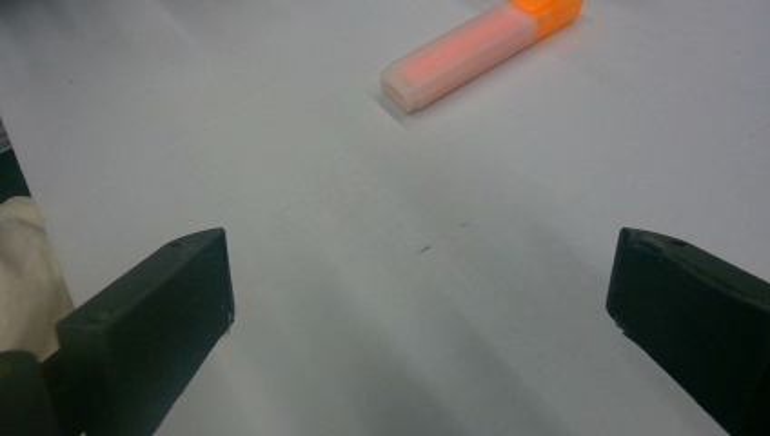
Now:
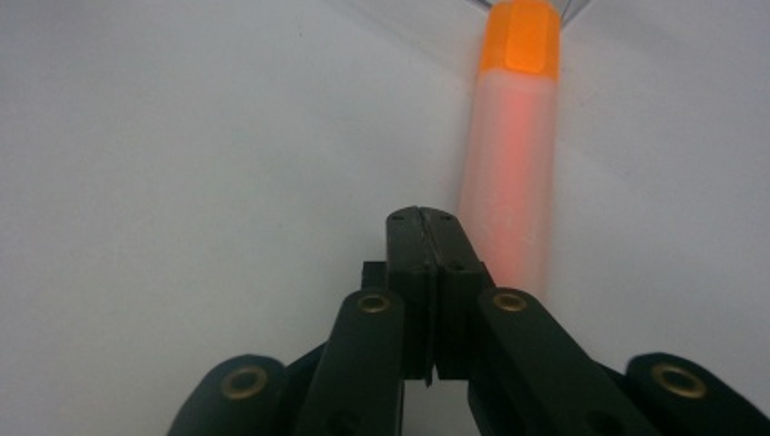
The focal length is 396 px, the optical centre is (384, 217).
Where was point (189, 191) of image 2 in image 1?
[319, 70]
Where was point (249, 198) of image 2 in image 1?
[354, 75]
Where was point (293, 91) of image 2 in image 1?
[386, 23]
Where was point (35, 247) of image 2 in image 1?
[233, 91]
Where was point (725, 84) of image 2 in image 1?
[694, 27]
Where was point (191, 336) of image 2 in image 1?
[315, 136]
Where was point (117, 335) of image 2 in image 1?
[274, 132]
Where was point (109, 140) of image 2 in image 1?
[275, 43]
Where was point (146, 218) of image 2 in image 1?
[293, 81]
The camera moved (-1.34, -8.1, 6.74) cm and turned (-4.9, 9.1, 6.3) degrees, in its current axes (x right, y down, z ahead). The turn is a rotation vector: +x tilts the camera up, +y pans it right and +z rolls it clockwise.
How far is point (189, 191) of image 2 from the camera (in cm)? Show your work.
In image 1: (319, 70)
Lens distortion: small
Corrected for the turn = (319, 70) rotated by (4.9, -9.1, -6.3) degrees = (229, 35)
Parallax in y = 35 - 191 = -156 px
Pixels from centre = 35 - 217 = -182 px
Depth = (focal length * move down - pixels from centre * move ahead) / parallax = (396 * (-8.1) - (-182) * 6.74) / (-156) = (-3207.6 - (-1226.68)) / (-156) = -1980.92 / (-156) = 12.7 cm
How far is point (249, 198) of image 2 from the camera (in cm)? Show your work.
In image 1: (354, 75)
Lens distortion: small
Corrected for the turn = (354, 75) rotated by (4.9, -9.1, -6.3) degrees = (269, 39)
Parallax in y = 39 - 198 = -159 px
Pixels from centre = 39 - 217 = -178 px
Depth = (focal length * move down - pixels from centre * move ahead) / parallax = (396 * (-8.1) - (-178) * 6.74) / (-159) = (-3207.6 - (-1199.72)) / (-159) = -2007.88 / (-159) = 12.6 cm
